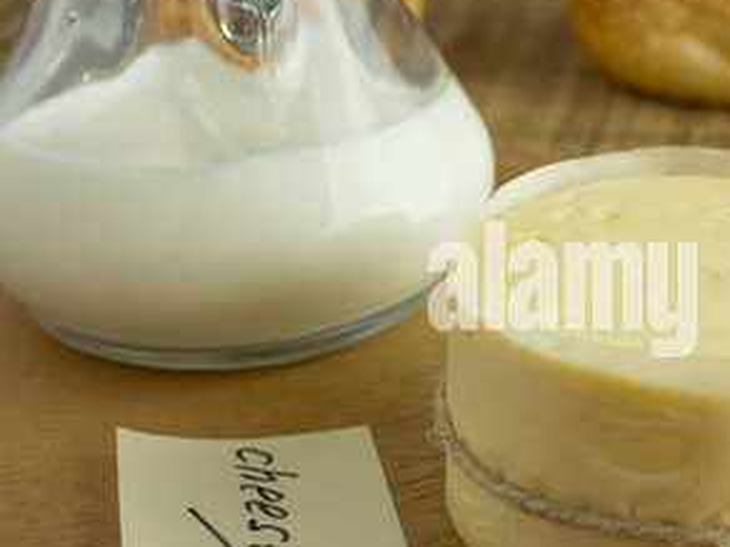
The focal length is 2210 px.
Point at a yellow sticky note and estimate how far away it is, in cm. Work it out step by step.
Position in the image: (261, 530)
Endpoints: (121, 518), (406, 545)
Apparent size = √((406 − 121)² + (545 − 518)²) = 286 px
Real size ≈ 7.4 cm
Distance = focal length × real size ÷ apparent size = 2210 × 7.4 ÷ 286 = 57.2 cm
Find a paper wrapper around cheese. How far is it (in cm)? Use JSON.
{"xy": [711, 453], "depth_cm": 52.0}
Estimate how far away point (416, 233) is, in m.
0.663
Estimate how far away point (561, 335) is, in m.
0.529
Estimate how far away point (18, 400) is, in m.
0.640
